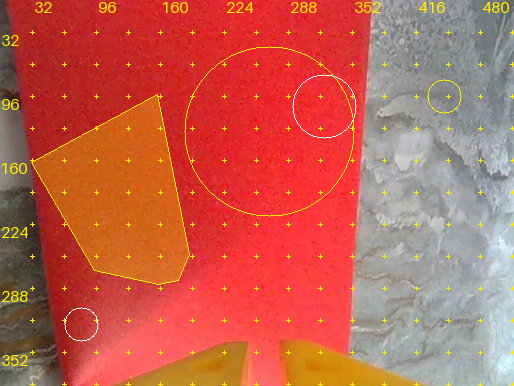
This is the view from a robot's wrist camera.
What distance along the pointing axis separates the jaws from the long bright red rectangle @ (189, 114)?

2.4 cm.

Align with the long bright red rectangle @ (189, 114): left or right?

Left.

